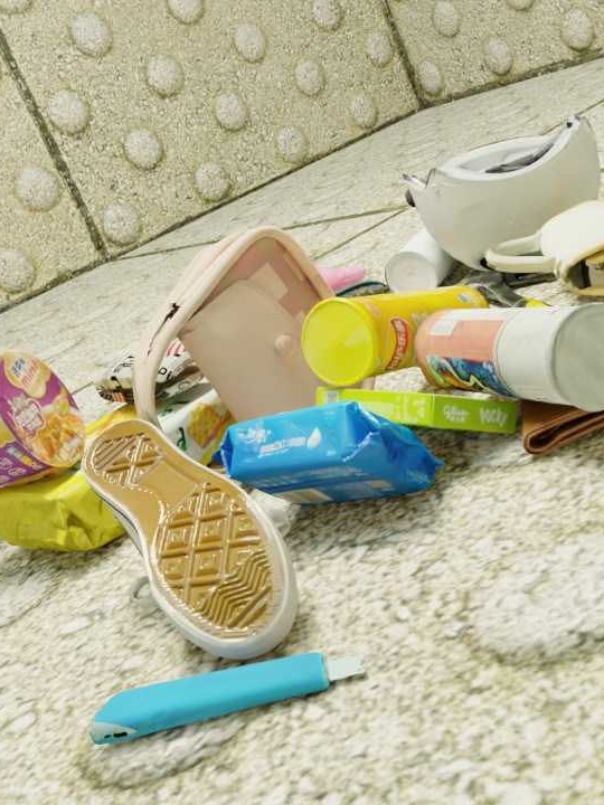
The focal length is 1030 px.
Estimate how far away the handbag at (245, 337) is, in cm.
90.3
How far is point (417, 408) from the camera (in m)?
0.803
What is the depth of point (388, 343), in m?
0.866
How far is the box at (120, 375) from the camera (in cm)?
101.0
